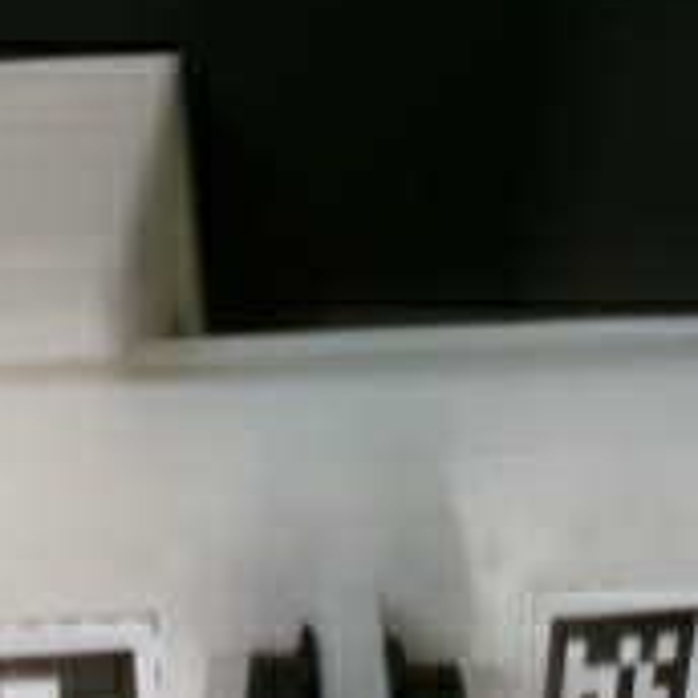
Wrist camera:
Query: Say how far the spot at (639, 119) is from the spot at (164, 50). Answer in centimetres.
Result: 9.2cm
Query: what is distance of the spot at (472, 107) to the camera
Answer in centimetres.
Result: 12.6cm
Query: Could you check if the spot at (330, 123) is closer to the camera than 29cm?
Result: yes
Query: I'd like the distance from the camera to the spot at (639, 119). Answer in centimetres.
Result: 12.9cm
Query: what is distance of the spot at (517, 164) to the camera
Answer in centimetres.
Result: 13.0cm
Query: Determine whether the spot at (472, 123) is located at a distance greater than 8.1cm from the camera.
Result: yes
